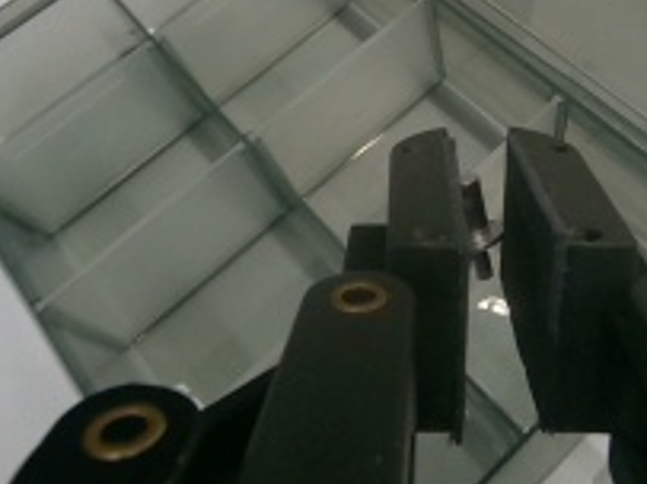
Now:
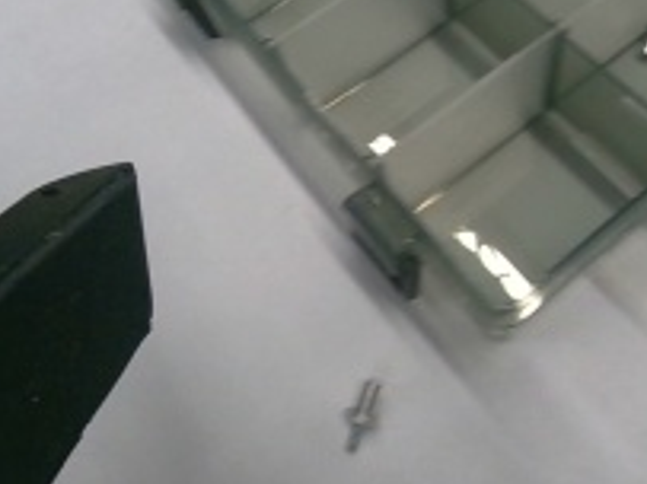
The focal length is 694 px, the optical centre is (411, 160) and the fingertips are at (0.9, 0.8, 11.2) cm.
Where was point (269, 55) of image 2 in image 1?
[40, 317]
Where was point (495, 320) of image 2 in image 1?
out of view
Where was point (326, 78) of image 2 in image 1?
[149, 298]
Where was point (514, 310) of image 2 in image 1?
out of view
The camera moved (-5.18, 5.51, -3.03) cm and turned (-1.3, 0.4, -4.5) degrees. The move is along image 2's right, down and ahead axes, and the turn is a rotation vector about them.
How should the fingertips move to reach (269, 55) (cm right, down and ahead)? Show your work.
In image 1: (40, 317)
Lens distortion: small
Without the rotation = (40, 317) rotated by (1.3, -0.4, 4.5) degrees = (25, 271)
Disparity in x = 25 - 269 = -244 px
Pixels from centre = 25 - 411 = -386 px
Depth = (focal length * move right - pixels from centre * move ahead) / disparity = (694 * (-5.18) - (-386) * (-3.03)) / (-244) = (-3594.92 - 1169.58) / (-244) = -4764.5 / (-244) = 19.5 cm
Right of the camera = (x - centre x) * depth / focal length = (269 - 411) * 19.5 / 694 = -4.0 cm
Down from the camera = (y - centre y) * depth / focal length = (55 - 160) * 19.5 / 694 = -3.0 cm
Offset = (right, down, depth) - fingertips = (-4.0, -3.0, 19.5) - (0.9, 0.8, 11.2) = (-4.9, -3.8, 8.3) cm
Would closing now pinch that exact spot? no
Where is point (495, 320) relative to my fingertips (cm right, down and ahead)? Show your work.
In image 1: out of view, so can't triangulate
Depth by eye: about 15.4 cm
Right of the camera = (x - centre x) * depth / focal length = (495 - 411) * 15.4 / 694 = 1.9 cm
Down from the camera = (y - centre y) * depth / focal length = (320 - 160) * 15.4 / 694 = 3.6 cm
Offset = (right, down, depth) - fingertips = (1.9, 3.6, 15.4) - (0.9, 0.8, 11.2) = (1.0, 2.8, 4.2) cm
Would closing now pinch that exact spot? no
